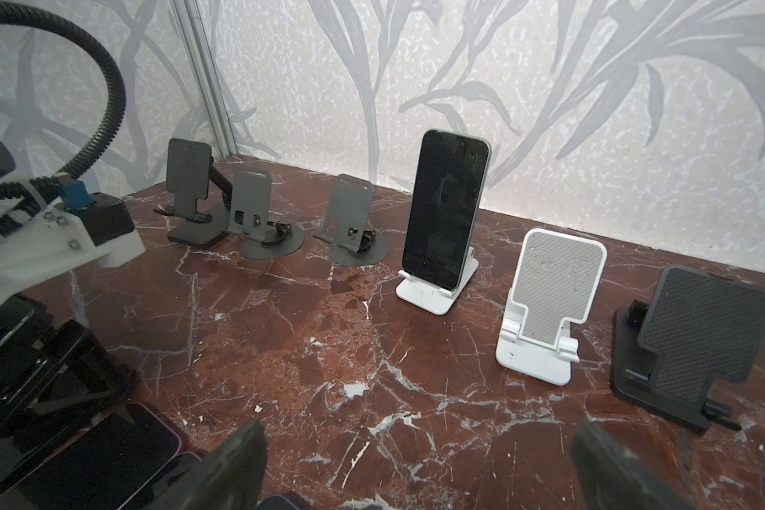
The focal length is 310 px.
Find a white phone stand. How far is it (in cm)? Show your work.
Location: (561, 261)
Edges: (531, 375), (568, 235)
Apparent span = √((568 - 531)² + (375 - 235)²) = 145 px
True span ≈ 12.2 cm
Distance = focal length × true span / apparent span = 310 × 12.2 / 145 = 26.1 cm
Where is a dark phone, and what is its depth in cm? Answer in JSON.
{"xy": [75, 491], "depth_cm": 20.2}
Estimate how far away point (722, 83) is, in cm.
38.2
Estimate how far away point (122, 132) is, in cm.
57.4
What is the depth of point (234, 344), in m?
0.301
